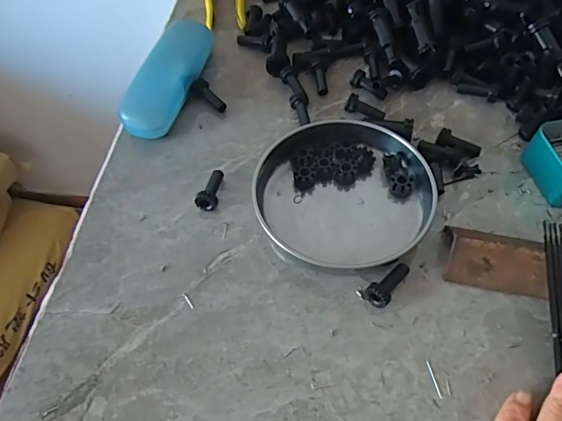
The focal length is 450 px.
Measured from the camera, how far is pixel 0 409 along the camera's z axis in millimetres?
291

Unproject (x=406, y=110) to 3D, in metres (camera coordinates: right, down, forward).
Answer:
(0.123, -0.098, 0.437)

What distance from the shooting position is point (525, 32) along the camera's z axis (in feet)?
1.446

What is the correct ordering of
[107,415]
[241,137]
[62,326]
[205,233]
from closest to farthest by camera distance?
[107,415] → [62,326] → [205,233] → [241,137]

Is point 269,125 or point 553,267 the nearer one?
point 553,267

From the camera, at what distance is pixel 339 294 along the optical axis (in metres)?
0.330

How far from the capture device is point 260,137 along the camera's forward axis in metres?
0.421

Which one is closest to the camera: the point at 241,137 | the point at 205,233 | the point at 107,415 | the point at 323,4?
the point at 107,415

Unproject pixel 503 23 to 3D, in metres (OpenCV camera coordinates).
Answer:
(0.227, -0.191, 0.455)

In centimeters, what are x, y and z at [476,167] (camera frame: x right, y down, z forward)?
(17.1, -3.8, 39.1)

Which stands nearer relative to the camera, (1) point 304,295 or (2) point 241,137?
(1) point 304,295

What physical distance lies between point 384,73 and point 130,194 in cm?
27.7

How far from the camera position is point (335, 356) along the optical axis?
1.000 feet

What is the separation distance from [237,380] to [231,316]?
0.045 metres

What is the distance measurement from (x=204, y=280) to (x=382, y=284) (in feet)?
0.435

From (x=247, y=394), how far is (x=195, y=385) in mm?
36

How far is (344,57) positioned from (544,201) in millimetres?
245

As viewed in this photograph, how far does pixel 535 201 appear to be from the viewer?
0.376 meters

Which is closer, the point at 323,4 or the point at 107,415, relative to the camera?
the point at 107,415

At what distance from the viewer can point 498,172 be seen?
39.3 cm

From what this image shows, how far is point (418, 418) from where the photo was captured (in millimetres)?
284

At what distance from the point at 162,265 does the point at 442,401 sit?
0.220m

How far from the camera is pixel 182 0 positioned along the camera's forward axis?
0.558 meters
